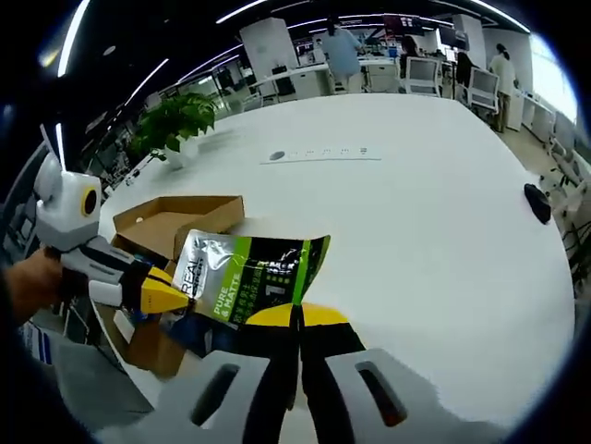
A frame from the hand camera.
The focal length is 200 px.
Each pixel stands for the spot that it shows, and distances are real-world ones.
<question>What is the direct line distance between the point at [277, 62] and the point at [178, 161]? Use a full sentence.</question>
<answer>Going straight from the point at [277, 62] to the point at [178, 161] covers 5.309 m.</answer>
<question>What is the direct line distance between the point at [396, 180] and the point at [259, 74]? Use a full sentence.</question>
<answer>Going straight from the point at [396, 180] to the point at [259, 74] covers 5.738 m.</answer>
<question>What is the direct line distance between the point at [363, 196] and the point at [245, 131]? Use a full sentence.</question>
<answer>Going straight from the point at [363, 196] to the point at [245, 131] covers 0.601 m.</answer>
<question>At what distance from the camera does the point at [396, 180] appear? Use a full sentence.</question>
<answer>As far as I can tell, the point at [396, 180] is 0.308 m from the camera.</answer>
